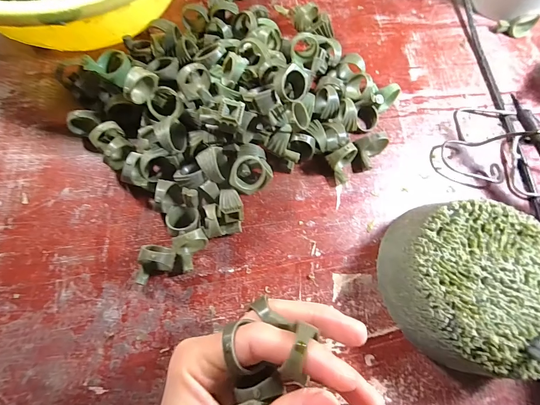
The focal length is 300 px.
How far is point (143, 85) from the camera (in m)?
0.203
